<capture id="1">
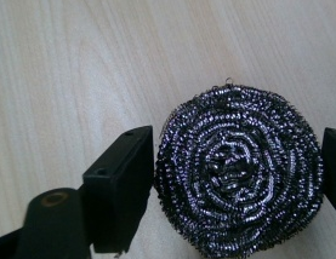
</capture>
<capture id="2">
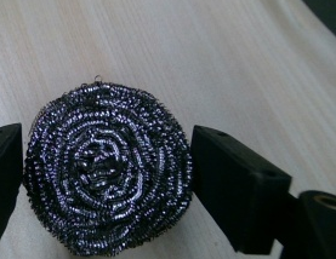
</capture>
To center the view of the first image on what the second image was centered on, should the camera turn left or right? right
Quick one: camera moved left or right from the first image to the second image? right
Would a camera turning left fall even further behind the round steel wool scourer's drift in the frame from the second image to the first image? yes
